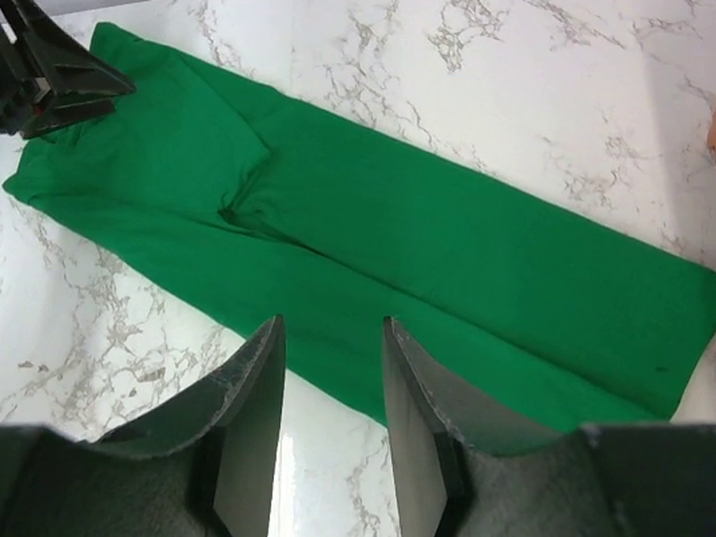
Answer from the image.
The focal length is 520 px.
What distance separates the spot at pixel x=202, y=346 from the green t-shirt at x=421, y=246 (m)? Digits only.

0.199

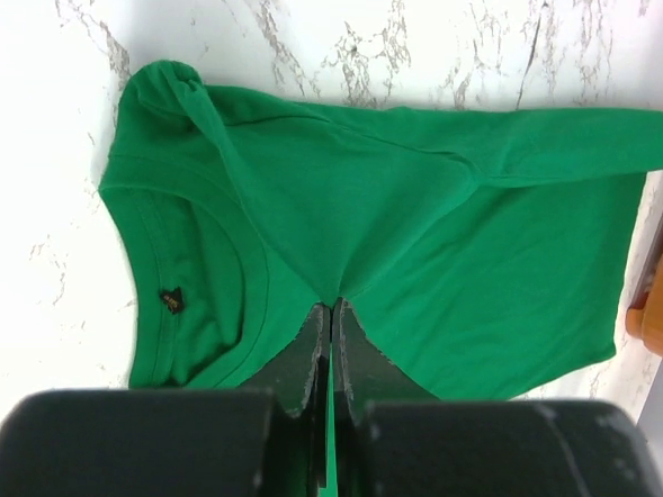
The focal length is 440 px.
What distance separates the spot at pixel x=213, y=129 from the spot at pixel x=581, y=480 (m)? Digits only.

0.257

